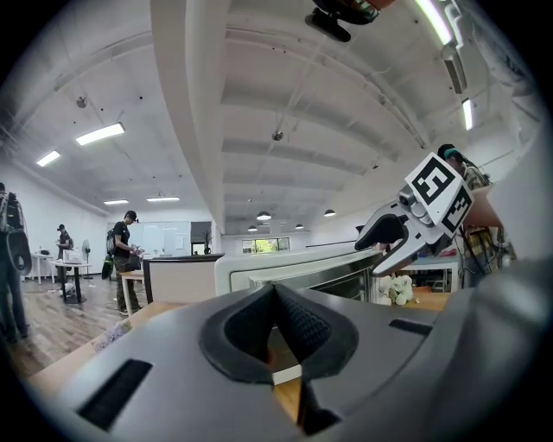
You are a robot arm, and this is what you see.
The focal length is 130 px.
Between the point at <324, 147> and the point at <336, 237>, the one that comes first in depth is the point at <324, 147>.
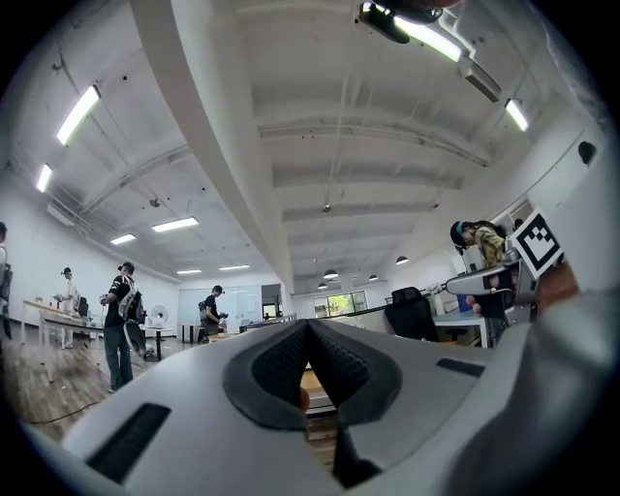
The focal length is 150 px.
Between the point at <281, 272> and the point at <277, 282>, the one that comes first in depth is the point at <281, 272>.
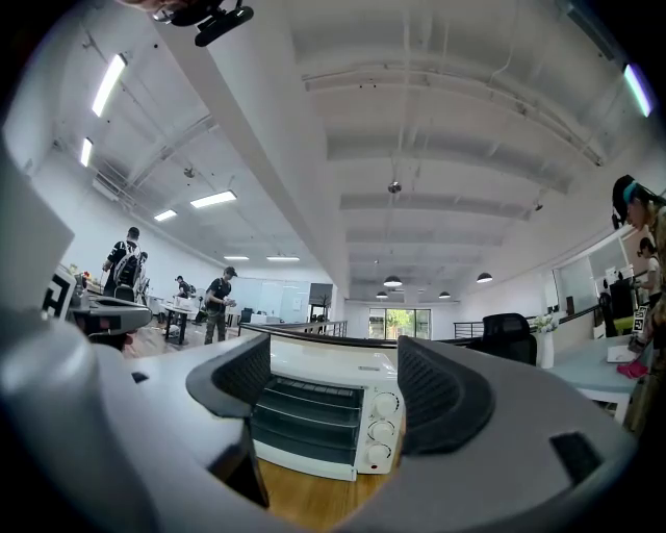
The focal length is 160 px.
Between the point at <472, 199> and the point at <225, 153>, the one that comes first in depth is the point at <225, 153>.
